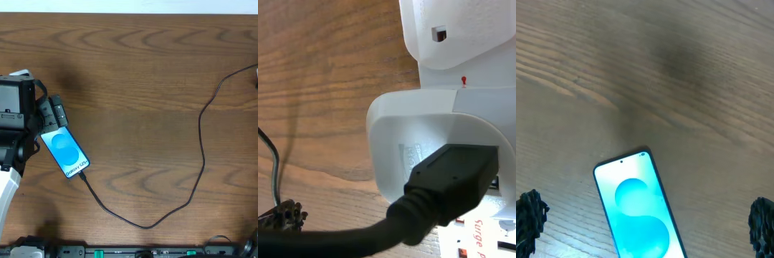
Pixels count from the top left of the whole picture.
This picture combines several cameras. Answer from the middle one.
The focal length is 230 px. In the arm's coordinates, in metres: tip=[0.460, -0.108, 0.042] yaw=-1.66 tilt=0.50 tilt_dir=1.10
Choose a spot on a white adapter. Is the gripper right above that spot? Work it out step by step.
White adapter: pixel (467, 136)
Where the gripper would land: (448, 165)
Offset right in the image ≈ 0.024 m
Offset up in the image ≈ 0.038 m
Image right, in the arm's axes = (cos(yaw), sin(yaw)) = (cos(-1.66), sin(-1.66)) = (-0.089, -0.996)
Image up, in the arm's axes = (-sin(yaw), cos(yaw)) = (0.996, -0.089)
Move = offset right × image right + offset up × image up = 0.024 × (-0.089, -0.996) + 0.038 × (0.996, -0.089) = (0.036, -0.027) m
New position = tip + move = (0.460, -0.108) + (0.036, -0.027) = (0.496, -0.135) m
Length of the move = √(0.036² + (-0.027)²) = 0.045 m
Lined up (within 0.02 m)? 0.045 ≥ 0.02, so no
